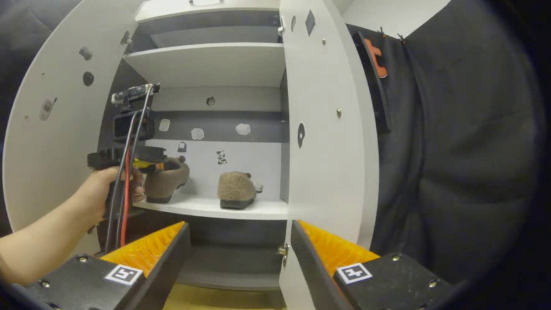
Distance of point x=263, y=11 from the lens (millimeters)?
446 mm
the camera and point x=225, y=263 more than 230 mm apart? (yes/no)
yes
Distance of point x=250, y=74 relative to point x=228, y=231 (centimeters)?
57.6 cm
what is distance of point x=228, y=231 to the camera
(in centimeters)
57.5 cm
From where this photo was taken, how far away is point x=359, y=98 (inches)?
5.5 in
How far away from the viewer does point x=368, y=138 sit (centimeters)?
13.7 cm
